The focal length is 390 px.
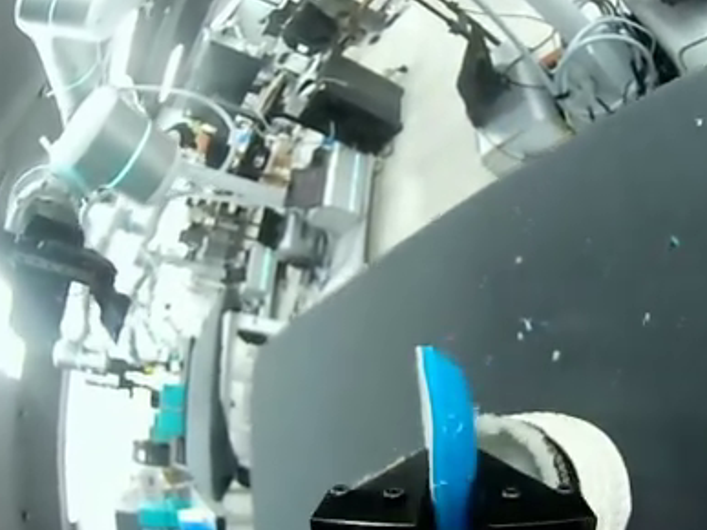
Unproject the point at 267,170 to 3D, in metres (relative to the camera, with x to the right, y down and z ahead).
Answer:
(-0.578, -0.612, 2.434)

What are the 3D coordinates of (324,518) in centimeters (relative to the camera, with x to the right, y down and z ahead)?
(-1.0, 5.8, 7.6)

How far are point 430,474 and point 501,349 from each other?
0.117 m

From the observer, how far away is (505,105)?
0.898m

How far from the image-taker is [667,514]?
0.086 meters

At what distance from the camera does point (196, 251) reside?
3820mm

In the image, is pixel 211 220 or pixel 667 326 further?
pixel 211 220

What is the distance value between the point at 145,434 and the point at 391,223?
4535 millimetres

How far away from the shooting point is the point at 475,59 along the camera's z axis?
33.84 inches

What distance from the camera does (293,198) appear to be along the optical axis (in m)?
1.967

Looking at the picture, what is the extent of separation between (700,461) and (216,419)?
1221mm

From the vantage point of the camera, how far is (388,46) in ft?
9.767

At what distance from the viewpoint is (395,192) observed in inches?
77.06

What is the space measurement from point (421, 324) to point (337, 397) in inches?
5.19

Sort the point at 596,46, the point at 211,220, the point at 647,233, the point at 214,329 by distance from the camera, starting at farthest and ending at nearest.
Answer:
the point at 211,220 → the point at 214,329 → the point at 596,46 → the point at 647,233

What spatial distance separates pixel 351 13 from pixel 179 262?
123.44 inches

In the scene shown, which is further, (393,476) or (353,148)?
(353,148)

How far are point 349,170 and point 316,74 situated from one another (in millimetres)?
613

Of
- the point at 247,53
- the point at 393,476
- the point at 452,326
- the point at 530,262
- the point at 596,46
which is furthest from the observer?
the point at 247,53

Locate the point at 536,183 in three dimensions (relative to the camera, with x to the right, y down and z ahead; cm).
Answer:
(10.1, -5.0, 20.1)

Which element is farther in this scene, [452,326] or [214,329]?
[214,329]

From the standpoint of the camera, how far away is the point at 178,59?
551.9 centimetres

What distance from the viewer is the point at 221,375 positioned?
1.153 meters
